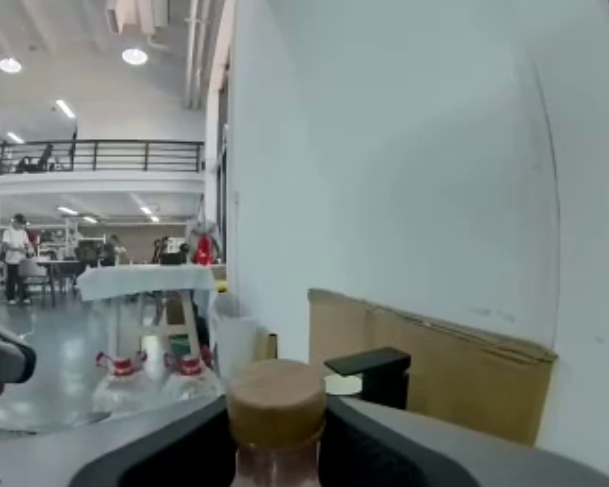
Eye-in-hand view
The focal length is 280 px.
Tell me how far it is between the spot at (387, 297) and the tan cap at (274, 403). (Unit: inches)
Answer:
The estimated distance from the tan cap at (274, 403) to the spot at (387, 297) is 17.6 in.
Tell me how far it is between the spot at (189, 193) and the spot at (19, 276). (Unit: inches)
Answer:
The estimated distance from the spot at (19, 276) to the spot at (189, 193) is 147.9 in.
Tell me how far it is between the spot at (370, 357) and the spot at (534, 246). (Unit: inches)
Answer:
The estimated distance from the spot at (534, 246) to the spot at (370, 357) is 8.8 in.
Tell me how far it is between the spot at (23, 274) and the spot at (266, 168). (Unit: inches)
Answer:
The estimated distance from the spot at (266, 168) to the spot at (23, 274) is 185.7 in.
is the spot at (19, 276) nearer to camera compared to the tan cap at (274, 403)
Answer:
No.
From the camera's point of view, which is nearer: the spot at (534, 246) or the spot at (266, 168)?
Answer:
Comparing how far the spot at (534, 246) and the spot at (266, 168) are from the camera, the nearer is the spot at (534, 246).
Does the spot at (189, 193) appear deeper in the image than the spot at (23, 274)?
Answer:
Yes.
